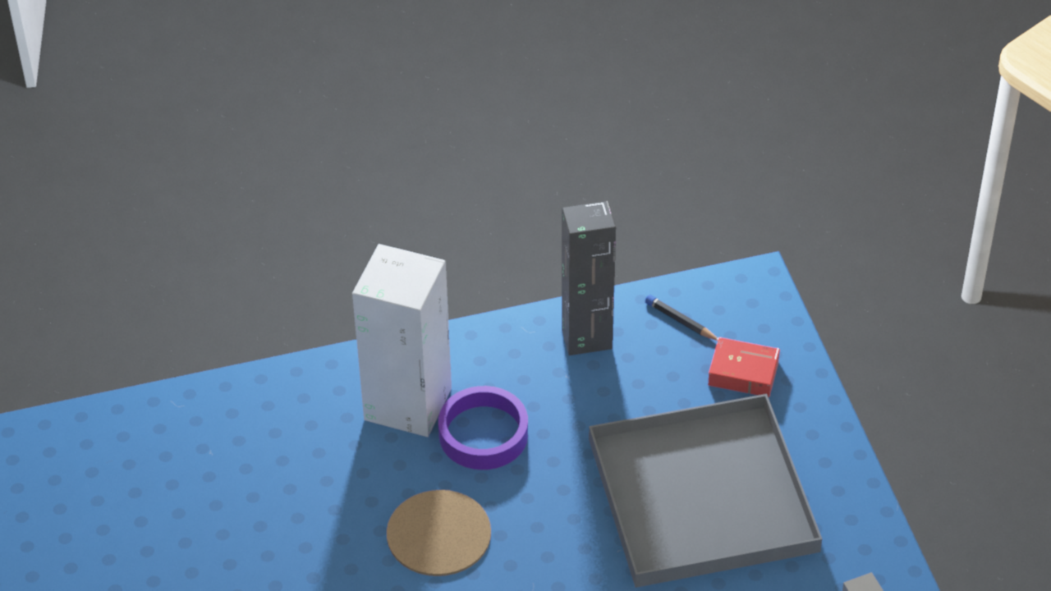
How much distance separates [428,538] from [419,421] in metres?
0.136

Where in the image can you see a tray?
[703,490]

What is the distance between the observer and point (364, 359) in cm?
245.8

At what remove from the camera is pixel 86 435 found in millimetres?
2523

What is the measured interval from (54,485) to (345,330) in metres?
1.053

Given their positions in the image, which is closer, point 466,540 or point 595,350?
point 466,540

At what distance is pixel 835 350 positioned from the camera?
136.42 inches

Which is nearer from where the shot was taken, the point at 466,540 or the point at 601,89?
the point at 466,540

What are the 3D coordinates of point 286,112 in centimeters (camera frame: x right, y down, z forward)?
(-37.2, -28.6, 380.8)

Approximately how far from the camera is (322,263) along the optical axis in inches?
141.25

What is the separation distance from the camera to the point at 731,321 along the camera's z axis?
8.599 feet

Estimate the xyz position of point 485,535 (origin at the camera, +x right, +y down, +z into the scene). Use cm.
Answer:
(-4.0, 23.8, 242.6)

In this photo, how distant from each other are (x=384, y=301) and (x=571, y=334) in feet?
0.865

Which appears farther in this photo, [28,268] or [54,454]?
[28,268]

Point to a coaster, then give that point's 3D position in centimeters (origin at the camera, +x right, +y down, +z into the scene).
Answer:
(438,533), at (-8.6, 23.6, 242.9)

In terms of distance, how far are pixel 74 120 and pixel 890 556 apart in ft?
5.998

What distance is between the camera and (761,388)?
254.1 centimetres

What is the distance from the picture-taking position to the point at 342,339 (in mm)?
3487

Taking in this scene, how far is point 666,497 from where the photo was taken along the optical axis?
2458mm
